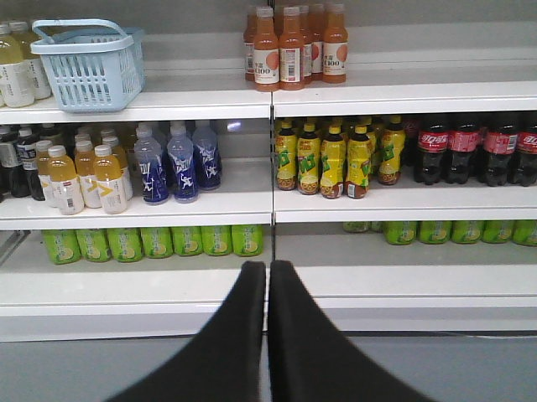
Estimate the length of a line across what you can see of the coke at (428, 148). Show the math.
Real size: about 7.0 cm
Endpoints: (418, 147), (444, 150)
Size in the image = sqrt((444 - 418)^2 + (150 - 147)^2) = 26 px
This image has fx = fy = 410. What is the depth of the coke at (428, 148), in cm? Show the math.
Distance = focal length * real size / size in the image = 410 * 7.0 / 26 = 110.4 cm
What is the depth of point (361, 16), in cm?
122.0
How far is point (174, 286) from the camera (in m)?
1.25
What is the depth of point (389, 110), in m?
0.98
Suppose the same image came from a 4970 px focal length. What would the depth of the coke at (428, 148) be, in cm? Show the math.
Distance = focal length * real size / size in the image = 4970 * 7.0 / 26 = 1338.1 cm
